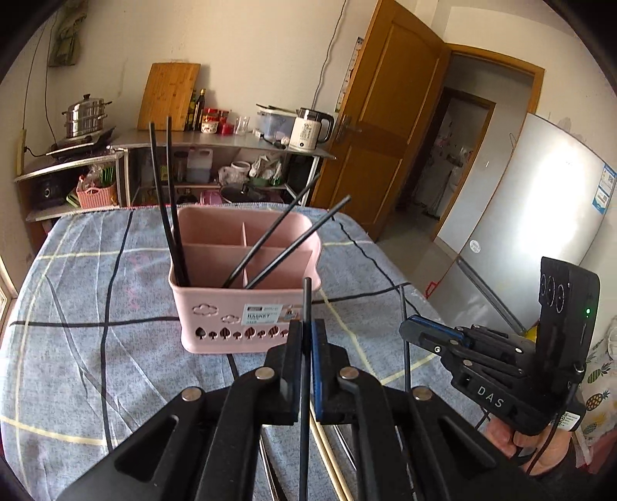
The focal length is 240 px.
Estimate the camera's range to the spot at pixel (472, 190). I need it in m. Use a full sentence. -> Relative to the camera, the spot at pixel (472, 190) sits at a depth of 2.107 metres.
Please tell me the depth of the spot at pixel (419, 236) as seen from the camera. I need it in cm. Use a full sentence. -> The estimated depth of the spot at pixel (419, 236) from the camera is 268.0 centimetres.
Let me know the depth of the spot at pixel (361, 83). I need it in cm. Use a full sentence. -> The distance between the lens and the spot at pixel (361, 83) is 105.4 centimetres.
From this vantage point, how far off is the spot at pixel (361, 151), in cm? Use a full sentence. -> The camera is separated from the spot at pixel (361, 151) by 139.1 centimetres.
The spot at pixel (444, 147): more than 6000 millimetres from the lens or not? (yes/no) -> no
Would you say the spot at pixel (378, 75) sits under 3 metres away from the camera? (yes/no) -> yes
